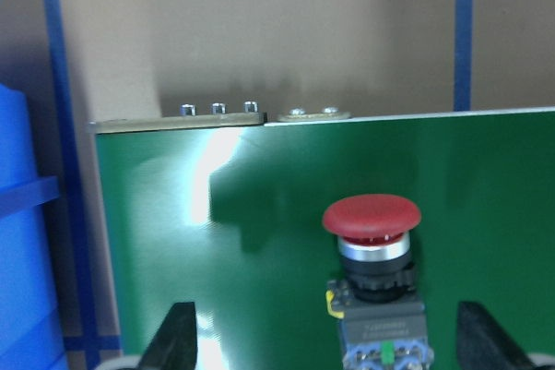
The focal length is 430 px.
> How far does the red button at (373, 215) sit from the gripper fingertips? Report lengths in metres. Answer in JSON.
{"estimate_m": 0.047}
